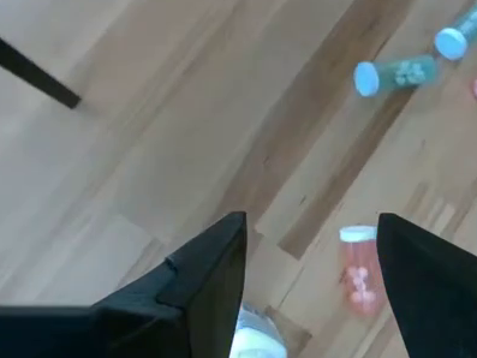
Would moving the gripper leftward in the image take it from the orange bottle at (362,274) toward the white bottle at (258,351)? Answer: yes
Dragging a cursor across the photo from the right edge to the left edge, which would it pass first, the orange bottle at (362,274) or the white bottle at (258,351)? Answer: the orange bottle
